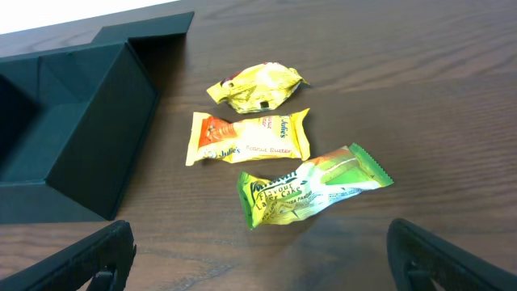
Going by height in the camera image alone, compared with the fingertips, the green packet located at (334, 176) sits higher.
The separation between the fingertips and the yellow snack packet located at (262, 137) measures 163 mm.
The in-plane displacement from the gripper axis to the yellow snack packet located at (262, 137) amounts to 6 mm to the right and 28 mm down.
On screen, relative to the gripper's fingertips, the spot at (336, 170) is higher.
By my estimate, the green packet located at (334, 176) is 209 mm from the camera.
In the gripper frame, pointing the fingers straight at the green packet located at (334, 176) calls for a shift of 62 mm to the right and 39 mm down.
